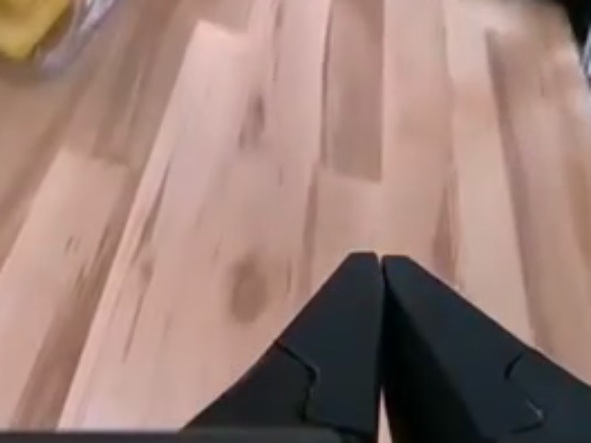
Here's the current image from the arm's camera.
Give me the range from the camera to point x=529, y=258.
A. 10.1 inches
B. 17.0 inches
B.
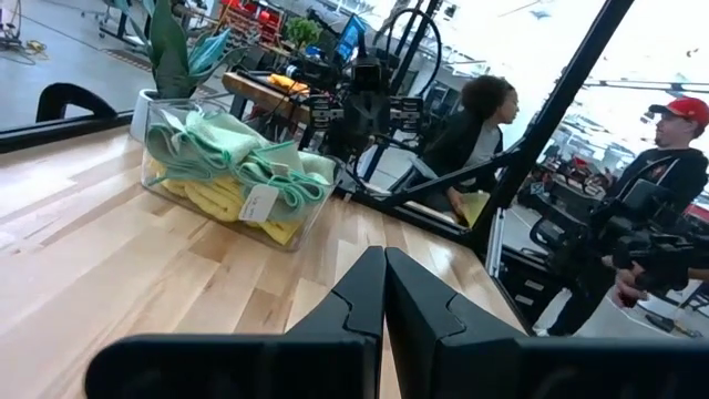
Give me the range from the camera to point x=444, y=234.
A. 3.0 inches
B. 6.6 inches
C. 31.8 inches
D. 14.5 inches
C.
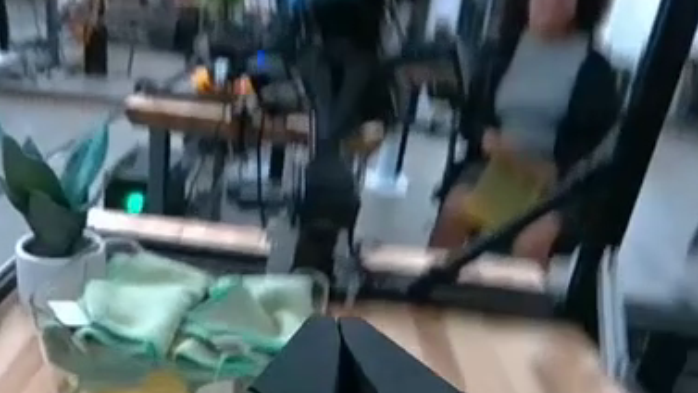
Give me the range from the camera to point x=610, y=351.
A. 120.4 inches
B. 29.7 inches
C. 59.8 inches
B.
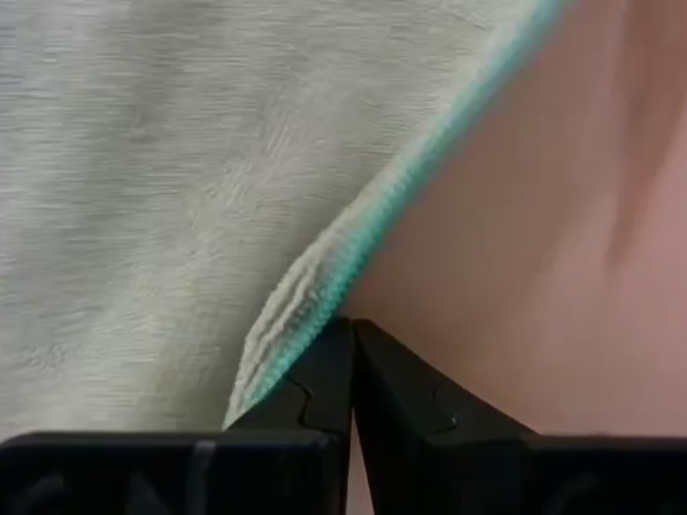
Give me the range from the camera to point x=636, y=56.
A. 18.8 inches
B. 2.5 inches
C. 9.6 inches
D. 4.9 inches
D.
